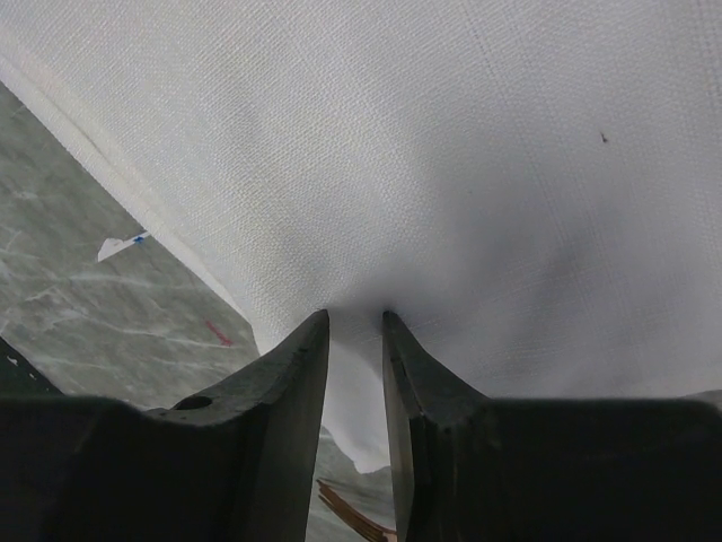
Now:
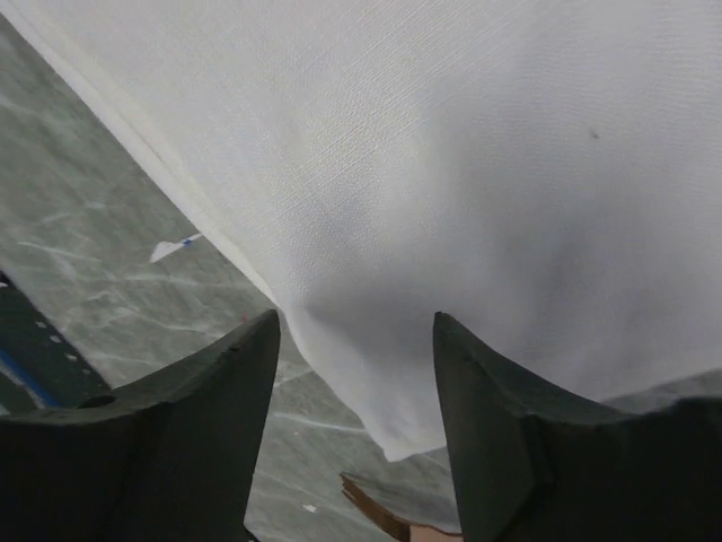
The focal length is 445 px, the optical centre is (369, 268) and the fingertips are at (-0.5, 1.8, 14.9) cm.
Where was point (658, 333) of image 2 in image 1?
[656, 352]
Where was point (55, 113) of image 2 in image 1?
out of view
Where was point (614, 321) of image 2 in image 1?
[610, 338]
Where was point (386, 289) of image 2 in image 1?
[361, 299]
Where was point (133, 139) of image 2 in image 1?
[61, 121]
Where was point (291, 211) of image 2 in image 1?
[253, 212]
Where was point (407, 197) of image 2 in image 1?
[385, 197]
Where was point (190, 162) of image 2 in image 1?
[133, 148]
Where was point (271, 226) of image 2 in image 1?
[230, 229]
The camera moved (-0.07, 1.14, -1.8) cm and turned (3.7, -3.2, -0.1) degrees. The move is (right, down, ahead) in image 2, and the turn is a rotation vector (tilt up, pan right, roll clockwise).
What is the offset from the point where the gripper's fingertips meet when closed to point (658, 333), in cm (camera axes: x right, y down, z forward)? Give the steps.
Same point in image 1: (656, 352)
Lens distortion: small
With the camera's turn undone = (656, 352) rotated by (-3.7, 3.2, 0.1) degrees = (697, 387)
Shift in y = 387 - 333 = 54 px
Pixels from centre = 387 - 268 = 119 px
Depth = (focal length · move down - pixels from centre · move ahead) / shift = (445 · 1.14 - 119 · (-1.8)) / 54 = (507.3 - (-214.2)) / 54 = 721.5 / 54 = 13.4 cm
Right of the camera = (x - centre x) · depth / focal length = (658 - 369) · 13.4 / 445 = 8.7 cm
Down from the camera = (y - centre y) · depth / focal length = (333 - 268) · 13.4 / 445 = 2.0 cm
From the fingertips = (right, down, depth) - fingertips = (8.7, 2.0, 13.4) - (-0.5, 1.8, 14.9) = (9.2, 0.2, -1.5) cm
If I closed now, would that point be between the fingertips? no
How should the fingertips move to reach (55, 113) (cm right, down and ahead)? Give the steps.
Same point in image 1: out of view, so can't triangulate
Depth ≈ 16.9 cm
Right of the camera ≈ -12.1 cm
Down from the camera ≈ -6.0 cm
From the fingertips = (right, down, depth) - fingertips = (-12.1, -6.0, 16.9) - (-0.5, 1.8, 14.9) = (-11.6, -7.8, 2.0) cm
If I closed now, would that point be between the fingertips? no
